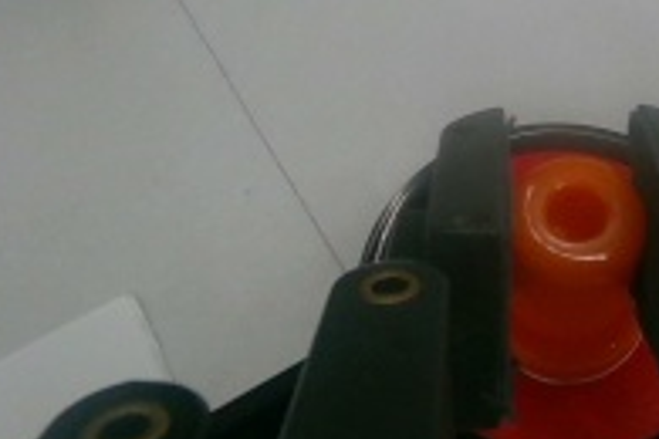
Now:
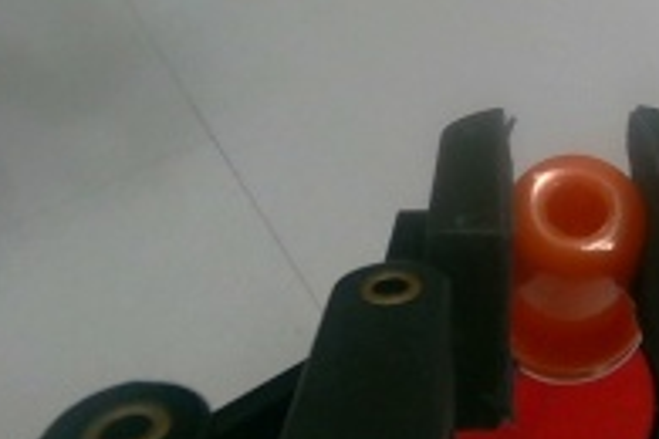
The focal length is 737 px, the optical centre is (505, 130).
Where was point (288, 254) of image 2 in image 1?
[236, 87]
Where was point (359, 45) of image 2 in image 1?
out of view
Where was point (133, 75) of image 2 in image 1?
out of view
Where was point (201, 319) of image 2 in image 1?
[118, 166]
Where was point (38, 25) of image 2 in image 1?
out of view
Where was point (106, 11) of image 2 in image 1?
out of view
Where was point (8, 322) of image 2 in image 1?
out of view
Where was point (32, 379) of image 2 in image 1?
out of view
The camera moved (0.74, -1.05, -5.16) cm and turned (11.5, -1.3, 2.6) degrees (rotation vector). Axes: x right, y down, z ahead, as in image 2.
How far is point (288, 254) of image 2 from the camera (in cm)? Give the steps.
Match in image 1: (236, 87)
Lens distortion: small
Corrected for the turn = (236, 87) rotated by (-11.5, 1.3, -2.6) degrees = (254, 247)
Parallax in x = 254 − 288 = -34 px
Pixels from centre = 254 − 505 = -251 px
Depth = (focal length × move right − pixels from centre × move ahead) / parallax = (737 × 0.74 − (-251) × (-5.16)) / (-34) = (545.38 − 1295.16) / (-34) = -749.78 / (-34) = 22.1 cm
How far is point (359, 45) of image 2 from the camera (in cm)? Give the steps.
Match in image 1: out of view, so can't triangulate
Depth by eye ≈ 29.6 cm
